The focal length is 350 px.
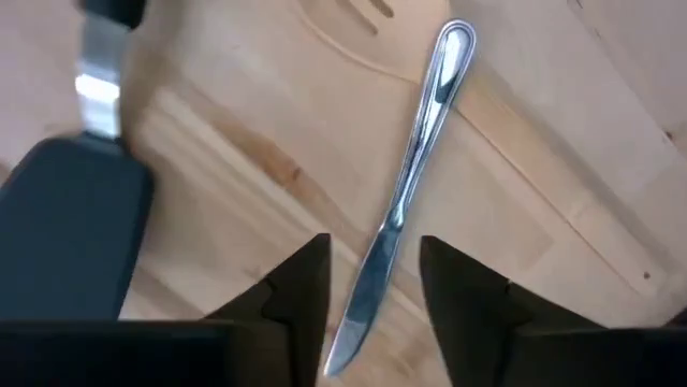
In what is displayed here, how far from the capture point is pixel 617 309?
273 millimetres

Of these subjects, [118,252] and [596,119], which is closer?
[118,252]

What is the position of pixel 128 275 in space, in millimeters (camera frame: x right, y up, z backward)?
(-127, -46, -202)

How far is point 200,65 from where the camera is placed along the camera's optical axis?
0.676 ft

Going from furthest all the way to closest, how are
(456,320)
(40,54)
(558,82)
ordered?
(558,82), (40,54), (456,320)

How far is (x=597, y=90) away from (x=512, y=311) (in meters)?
0.240

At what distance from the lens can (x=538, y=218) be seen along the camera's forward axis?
0.250 m

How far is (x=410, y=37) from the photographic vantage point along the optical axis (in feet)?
0.691

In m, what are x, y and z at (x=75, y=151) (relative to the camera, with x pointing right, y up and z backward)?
(-0.156, 0.026, -0.198)

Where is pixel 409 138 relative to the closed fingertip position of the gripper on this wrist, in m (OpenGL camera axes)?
(0.032, 0.057, -0.118)

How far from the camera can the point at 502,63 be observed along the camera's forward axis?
0.731 feet

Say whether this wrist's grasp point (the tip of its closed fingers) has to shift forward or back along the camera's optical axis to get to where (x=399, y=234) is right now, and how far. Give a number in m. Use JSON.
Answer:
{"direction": "forward", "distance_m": 0.131}

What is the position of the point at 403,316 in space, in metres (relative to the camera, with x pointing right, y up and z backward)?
(0.042, -0.089, -0.258)

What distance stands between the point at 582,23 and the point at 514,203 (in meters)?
0.124

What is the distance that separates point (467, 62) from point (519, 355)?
203 millimetres

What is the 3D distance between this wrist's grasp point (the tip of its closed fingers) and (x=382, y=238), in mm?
130

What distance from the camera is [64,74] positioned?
201 mm

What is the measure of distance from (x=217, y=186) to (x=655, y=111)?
0.304 meters

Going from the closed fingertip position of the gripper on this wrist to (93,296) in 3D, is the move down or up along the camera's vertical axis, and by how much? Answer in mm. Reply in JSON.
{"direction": "down", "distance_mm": 37}

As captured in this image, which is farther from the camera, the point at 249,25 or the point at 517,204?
the point at 517,204

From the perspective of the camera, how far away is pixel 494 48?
220 mm

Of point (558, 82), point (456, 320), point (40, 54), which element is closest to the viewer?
point (456, 320)

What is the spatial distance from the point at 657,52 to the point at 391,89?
18.3 cm

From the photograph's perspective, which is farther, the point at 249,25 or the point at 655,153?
the point at 655,153

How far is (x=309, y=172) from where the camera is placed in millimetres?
227

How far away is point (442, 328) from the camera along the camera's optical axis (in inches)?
3.45

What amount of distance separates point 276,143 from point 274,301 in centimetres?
16.8
